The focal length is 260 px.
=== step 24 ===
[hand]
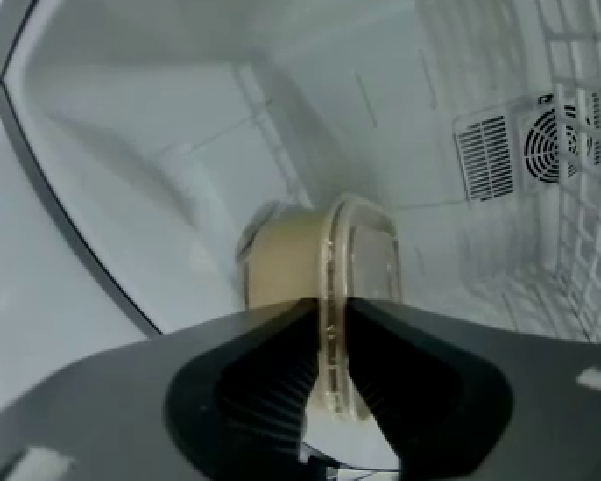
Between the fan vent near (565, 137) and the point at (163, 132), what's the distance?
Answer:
325 mm
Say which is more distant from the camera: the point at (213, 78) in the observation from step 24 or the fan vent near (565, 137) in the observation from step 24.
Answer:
the fan vent near (565, 137) in the observation from step 24
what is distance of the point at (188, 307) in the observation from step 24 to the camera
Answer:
123 mm
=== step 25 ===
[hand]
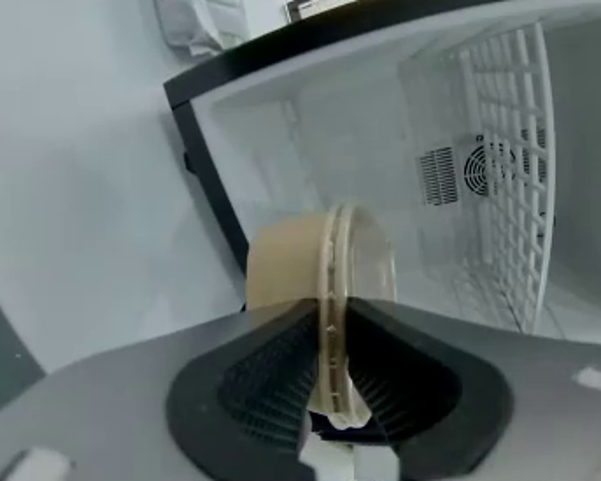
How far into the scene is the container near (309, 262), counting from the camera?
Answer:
118 mm
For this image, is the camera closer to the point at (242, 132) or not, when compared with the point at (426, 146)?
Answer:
yes
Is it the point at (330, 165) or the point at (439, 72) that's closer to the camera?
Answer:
the point at (439, 72)
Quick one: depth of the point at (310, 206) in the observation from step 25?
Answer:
341 mm
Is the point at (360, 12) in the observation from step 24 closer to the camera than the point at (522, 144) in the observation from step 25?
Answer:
yes
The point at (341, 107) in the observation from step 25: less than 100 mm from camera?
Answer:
no
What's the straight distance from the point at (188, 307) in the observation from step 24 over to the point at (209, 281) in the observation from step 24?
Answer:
16 mm
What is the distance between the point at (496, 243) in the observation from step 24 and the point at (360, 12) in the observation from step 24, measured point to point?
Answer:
290 mm
